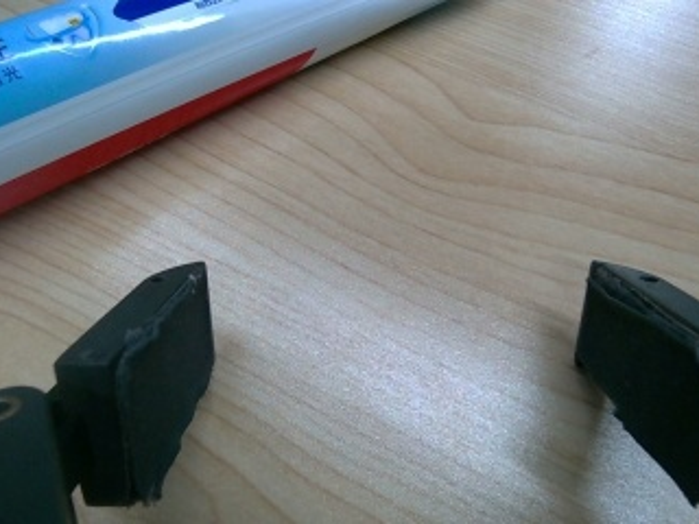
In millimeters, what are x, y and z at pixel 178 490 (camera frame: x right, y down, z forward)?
(-33, 45, 93)

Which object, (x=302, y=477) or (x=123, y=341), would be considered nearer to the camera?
(x=123, y=341)

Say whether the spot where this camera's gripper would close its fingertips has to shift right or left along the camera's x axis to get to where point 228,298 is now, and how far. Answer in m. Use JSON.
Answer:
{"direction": "left", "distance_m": 0.038}

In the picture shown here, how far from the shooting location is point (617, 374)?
0.246ft

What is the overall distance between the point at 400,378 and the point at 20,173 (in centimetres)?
9.8

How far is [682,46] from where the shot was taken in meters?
0.151

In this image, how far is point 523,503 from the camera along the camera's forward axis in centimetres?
9.0

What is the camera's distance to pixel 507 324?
0.108 m

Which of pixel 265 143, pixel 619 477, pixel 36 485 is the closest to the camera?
pixel 36 485

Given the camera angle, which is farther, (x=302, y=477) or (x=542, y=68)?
(x=542, y=68)

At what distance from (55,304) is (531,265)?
114 mm

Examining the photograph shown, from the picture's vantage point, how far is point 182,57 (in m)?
0.116

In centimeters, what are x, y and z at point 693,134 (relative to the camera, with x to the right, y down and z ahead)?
(9.8, -3.6, 13.3)

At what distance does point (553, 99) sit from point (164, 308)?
0.125 m

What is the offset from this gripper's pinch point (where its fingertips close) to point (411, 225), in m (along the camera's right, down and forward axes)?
(0.006, -0.016, 0.008)

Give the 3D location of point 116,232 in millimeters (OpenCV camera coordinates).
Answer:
(-59, -8, 121)

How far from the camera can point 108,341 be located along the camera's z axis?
63 mm

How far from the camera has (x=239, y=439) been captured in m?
0.097

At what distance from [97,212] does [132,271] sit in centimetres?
2.2

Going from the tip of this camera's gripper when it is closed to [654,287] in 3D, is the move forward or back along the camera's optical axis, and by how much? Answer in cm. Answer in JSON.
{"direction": "back", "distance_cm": 4.0}

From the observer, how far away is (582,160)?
0.129 meters

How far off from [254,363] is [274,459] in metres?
0.020

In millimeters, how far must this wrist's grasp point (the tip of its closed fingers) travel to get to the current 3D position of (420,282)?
7

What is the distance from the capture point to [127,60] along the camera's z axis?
0.111 m

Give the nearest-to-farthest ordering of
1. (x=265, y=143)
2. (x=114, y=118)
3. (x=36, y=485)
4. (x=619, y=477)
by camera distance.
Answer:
(x=36, y=485)
(x=619, y=477)
(x=114, y=118)
(x=265, y=143)

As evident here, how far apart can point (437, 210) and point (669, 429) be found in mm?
72

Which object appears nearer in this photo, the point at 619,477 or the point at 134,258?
the point at 619,477
